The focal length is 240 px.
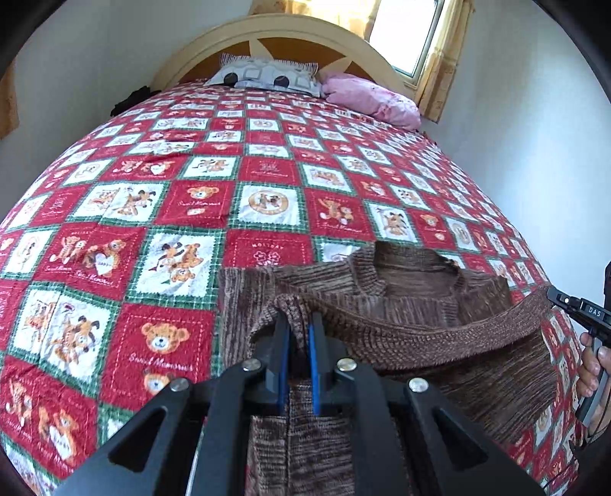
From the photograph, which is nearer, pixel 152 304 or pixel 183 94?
pixel 152 304

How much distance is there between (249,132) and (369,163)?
293 mm

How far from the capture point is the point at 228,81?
91.5 cm

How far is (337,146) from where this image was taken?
0.523 meters

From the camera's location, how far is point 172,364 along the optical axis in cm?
14.7

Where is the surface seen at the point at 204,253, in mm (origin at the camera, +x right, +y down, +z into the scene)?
(-95, -6, 221)

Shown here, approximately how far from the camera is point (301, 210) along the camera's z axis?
0.953ft

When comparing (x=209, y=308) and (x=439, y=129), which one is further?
(x=439, y=129)

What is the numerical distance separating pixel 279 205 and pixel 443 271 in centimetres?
24.0

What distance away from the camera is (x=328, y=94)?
1.008m

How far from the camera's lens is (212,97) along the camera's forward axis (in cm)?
72.1

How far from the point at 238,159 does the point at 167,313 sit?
282 millimetres

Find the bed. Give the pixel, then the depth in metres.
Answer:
[267,171], 0.341 metres

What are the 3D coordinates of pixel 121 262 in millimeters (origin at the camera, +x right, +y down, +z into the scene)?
(-183, 2, 190)

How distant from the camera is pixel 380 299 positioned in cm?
21.5

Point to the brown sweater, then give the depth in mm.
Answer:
[420,305], 219 mm

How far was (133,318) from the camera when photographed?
16.1 cm

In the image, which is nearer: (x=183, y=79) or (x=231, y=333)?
(x=231, y=333)

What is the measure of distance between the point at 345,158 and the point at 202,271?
0.405 m
